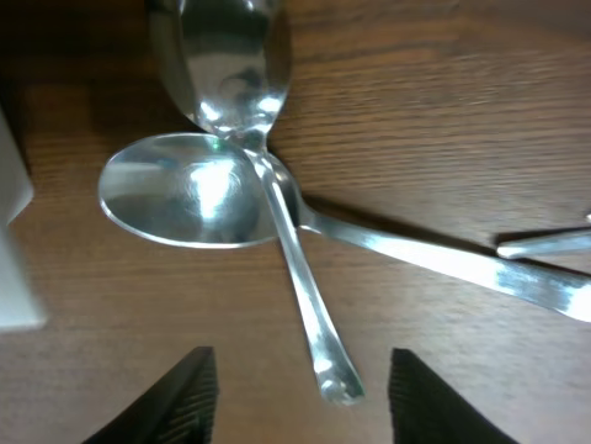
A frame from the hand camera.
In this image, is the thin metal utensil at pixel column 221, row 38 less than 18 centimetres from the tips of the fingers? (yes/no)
Yes.
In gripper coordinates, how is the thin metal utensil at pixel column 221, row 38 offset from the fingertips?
Left 2.2 centimetres, up 7.1 centimetres, forward 5.2 centimetres.
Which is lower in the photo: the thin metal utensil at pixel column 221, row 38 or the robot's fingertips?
The robot's fingertips.
